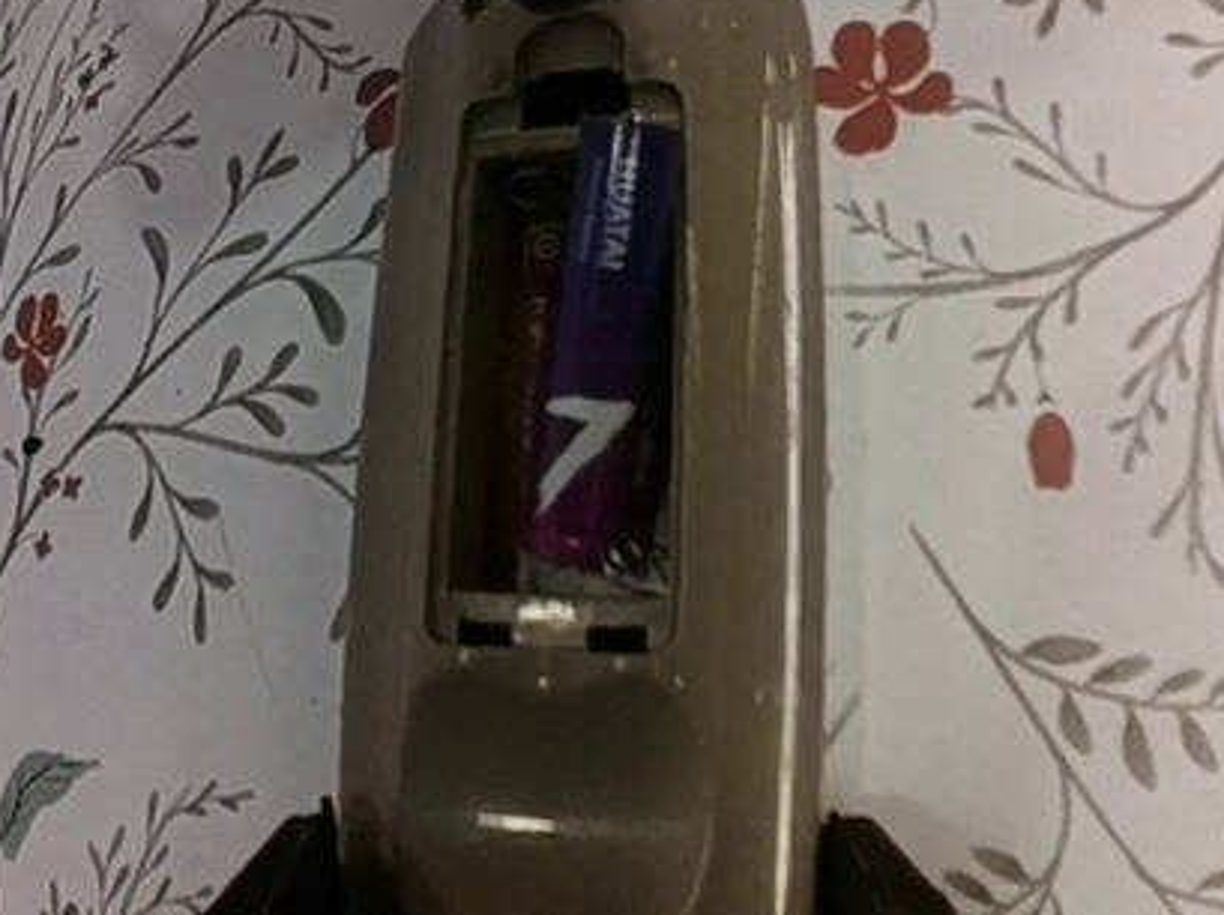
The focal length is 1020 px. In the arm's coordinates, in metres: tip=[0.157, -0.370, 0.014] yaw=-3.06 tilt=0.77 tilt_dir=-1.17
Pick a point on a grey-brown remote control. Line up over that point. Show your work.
Grey-brown remote control: pixel (555, 811)
Where the gripper would land: (580, 865)
Offset right in the image: about 0.002 m
Offset up in the image: about 0.007 m
Image right, in the arm's axes = (cos(yaw), sin(yaw)) = (cos(-3.06), sin(-3.06)) = (-0.997, -0.082)
Image up, in the arm's axes = (-sin(yaw), cos(yaw)) = (0.082, -0.997)
Move = offset right * image right + offset up * image up = 0.002 * (-0.997, -0.082) + 0.007 * (0.082, -0.997) = (-0.001, -0.007) m
Target = tip + move = (0.157, -0.370) + (-0.001, -0.007) = (0.156, -0.377) m
Distance to move = sqrt((-0.001)^2 + (-0.007)^2) = 0.007 m
Lined up to begin with (within 0.02 m)? 0.007 < 0.02, so yes
